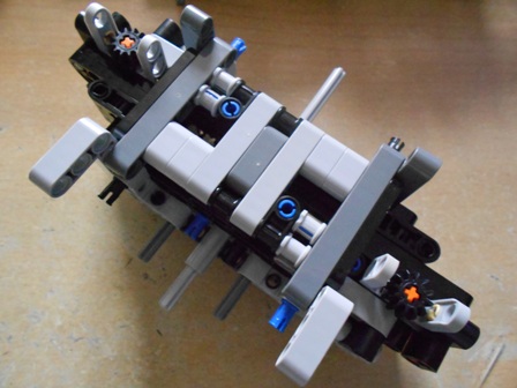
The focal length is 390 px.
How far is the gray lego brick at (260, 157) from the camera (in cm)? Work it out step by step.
Edge pixels: (277, 130), (232, 191)
Physical size ≈ 2.3 cm
Size in the image = √((277 - 232)² + (191 - 130)²) = 76 px
Distance = focal length · physical size / size in the image = 390 · 2.3 / 76 = 11.8 cm
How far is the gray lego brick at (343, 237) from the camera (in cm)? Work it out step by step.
Edge pixels: (397, 151), (293, 304)
Physical size ≈ 5.5 cm
Size in the image = √((397 - 293)² + (304 - 151)²) = 185 px
Distance = focal length · physical size / size in the image = 390 · 5.5 / 185 = 11.6 cm
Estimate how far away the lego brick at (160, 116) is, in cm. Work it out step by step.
Edge pixels: (225, 43), (111, 170)
Physical size ≈ 5.5 cm
Size in the image = √((225 - 111)² + (170 - 43)²) = 171 px
Distance = focal length · physical size / size in the image = 390 · 5.5 / 171 = 12.5 cm
